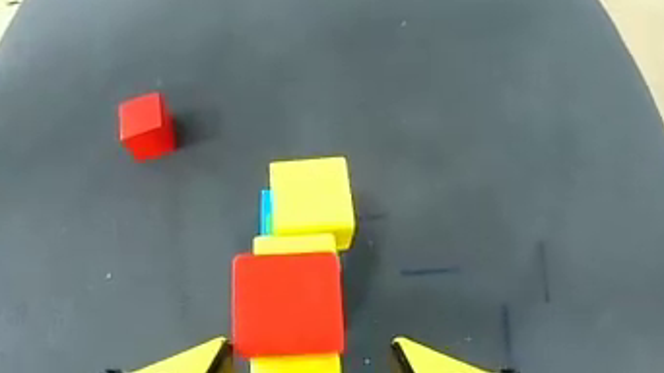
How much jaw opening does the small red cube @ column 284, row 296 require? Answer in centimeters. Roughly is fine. 3 cm
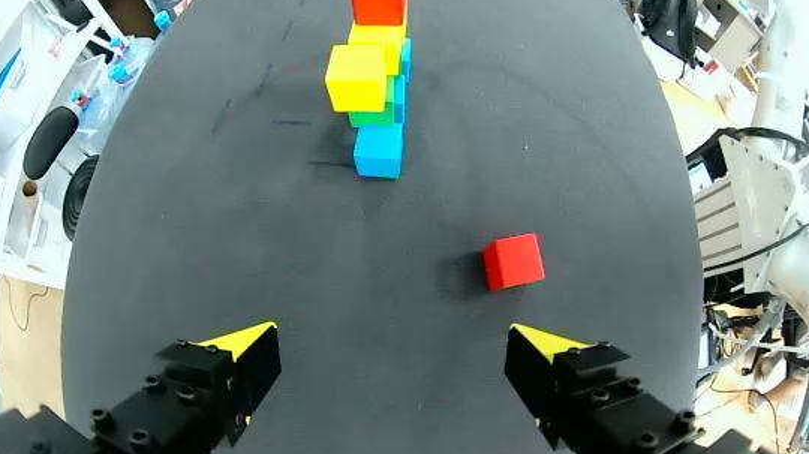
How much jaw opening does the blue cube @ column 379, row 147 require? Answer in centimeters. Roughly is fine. 3 cm
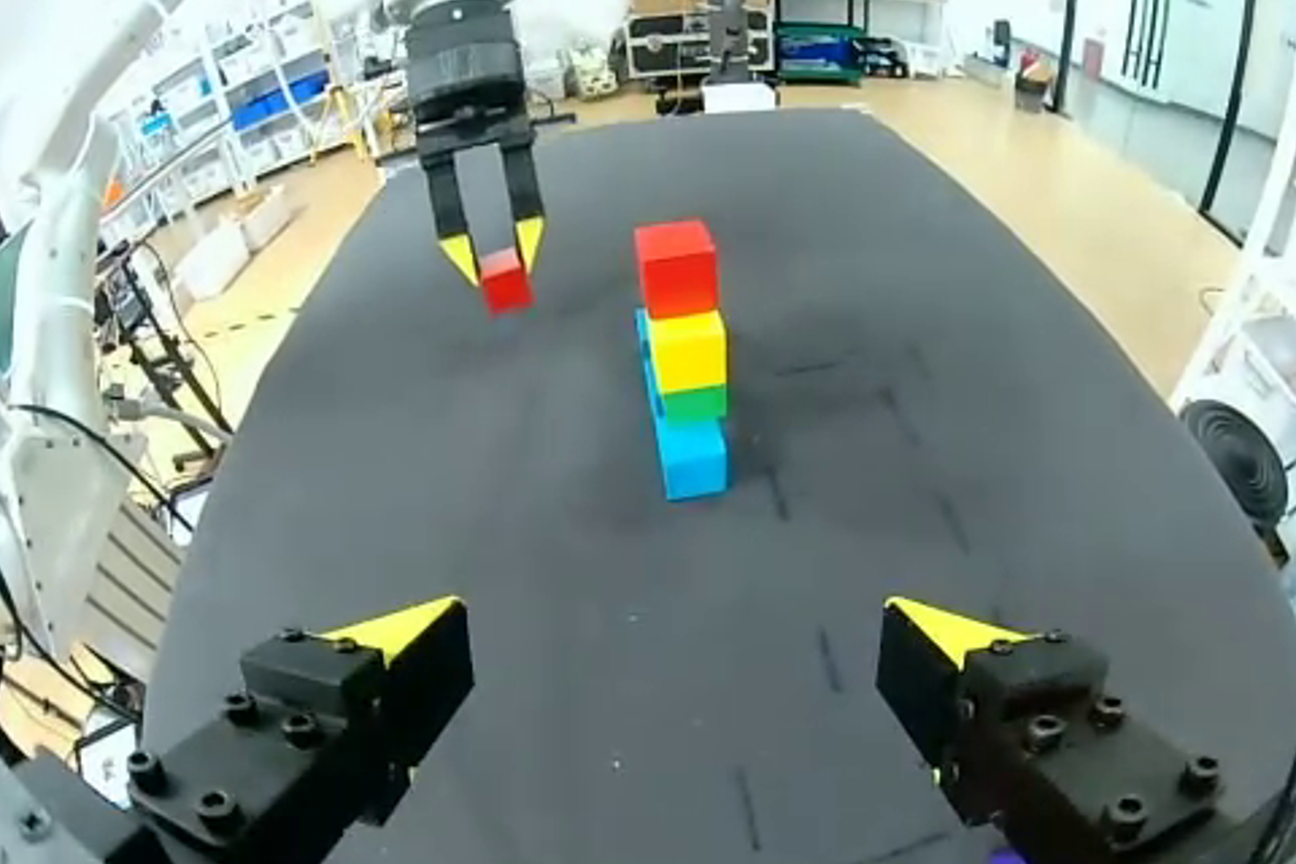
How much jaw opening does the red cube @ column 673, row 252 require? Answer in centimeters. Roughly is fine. 3 cm
